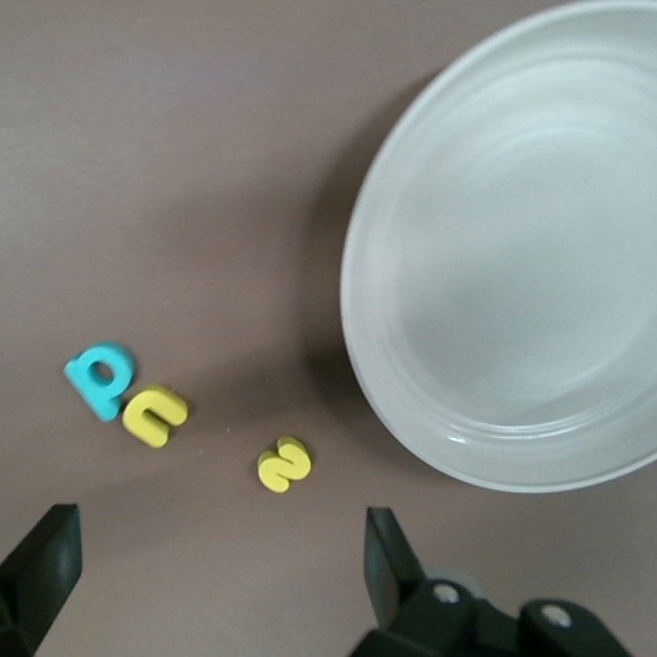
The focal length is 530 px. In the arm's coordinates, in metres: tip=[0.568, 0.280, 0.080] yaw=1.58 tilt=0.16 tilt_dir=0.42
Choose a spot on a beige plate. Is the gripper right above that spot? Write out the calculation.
Beige plate: pixel (533, 245)
Going straight down, the gripper lands at: (225, 413)
Error right in the image: about 0.136 m
Error up in the image: about 0.075 m
Image right, in the arm's axes = (cos(yaw), sin(yaw)) = (cos(1.58), sin(1.58)) = (-0.009, 1.000)
Image up, in the arm's axes = (-sin(yaw), cos(yaw)) = (-1.000, -0.009)
Move = error right * image right + error up * image up = 0.136 * (-0.009, 1.000) + 0.075 * (-1.000, -0.009) = (-0.076, 0.135) m
Target = tip + move = (0.568, 0.280) + (-0.076, 0.135) = (0.492, 0.415) m
Length of the move = sqrt((-0.076)^2 + 0.135^2) = 0.155 m
Lined up (within 0.02 m)? 0.155 >= 0.02, so no
